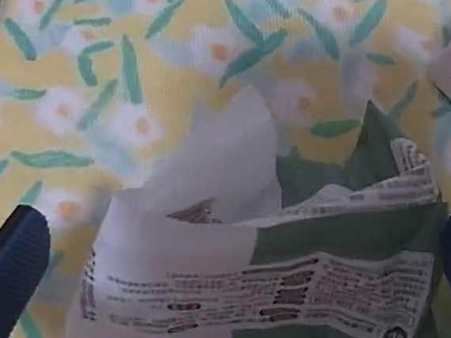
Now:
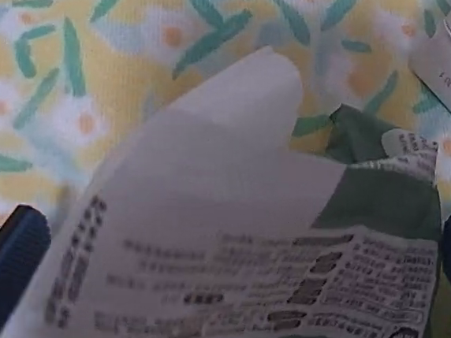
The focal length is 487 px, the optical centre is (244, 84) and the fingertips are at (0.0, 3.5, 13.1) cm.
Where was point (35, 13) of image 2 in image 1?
[96, 31]
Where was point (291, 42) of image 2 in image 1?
[322, 57]
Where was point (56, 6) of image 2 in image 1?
[114, 25]
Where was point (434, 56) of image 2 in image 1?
[448, 66]
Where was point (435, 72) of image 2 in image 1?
[449, 80]
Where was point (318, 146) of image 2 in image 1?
[347, 145]
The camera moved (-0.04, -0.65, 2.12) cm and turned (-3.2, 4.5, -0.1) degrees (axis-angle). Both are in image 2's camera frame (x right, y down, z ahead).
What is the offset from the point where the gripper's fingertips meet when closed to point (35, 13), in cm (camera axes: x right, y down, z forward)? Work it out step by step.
In image 1: (96, 31)
Lens distortion: too large to triangulate
Depth ≈ 15.2 cm
Right of the camera ≈ -7.0 cm
Down from the camera ≈ -2.4 cm
From the fingertips = (right, down, depth) - fingertips = (-7.0, -2.4, 15.2) - (0.0, 3.5, 13.1) = (-7.0, -5.9, 2.1) cm
Between the fingers? no
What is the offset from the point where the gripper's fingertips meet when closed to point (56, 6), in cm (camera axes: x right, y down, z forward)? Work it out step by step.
In image 1: (114, 25)
Lens distortion: too large to triangulate
Depth ≈ 15.4 cm
Right of the camera ≈ -6.4 cm
Down from the camera ≈ -2.6 cm
From the fingertips = (right, down, depth) - fingertips = (-6.4, -2.6, 15.4) - (0.0, 3.5, 13.1) = (-6.4, -6.1, 2.3) cm
Between the fingers? no
